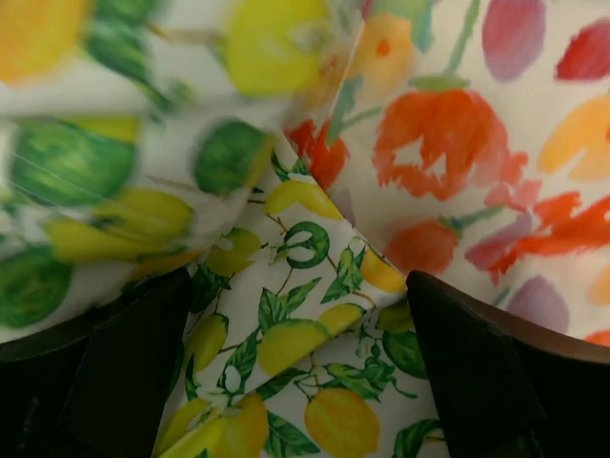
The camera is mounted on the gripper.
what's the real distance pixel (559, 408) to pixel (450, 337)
Roughly 46mm
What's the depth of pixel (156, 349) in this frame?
Roughly 113mm
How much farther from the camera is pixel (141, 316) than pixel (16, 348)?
Roughly 31mm
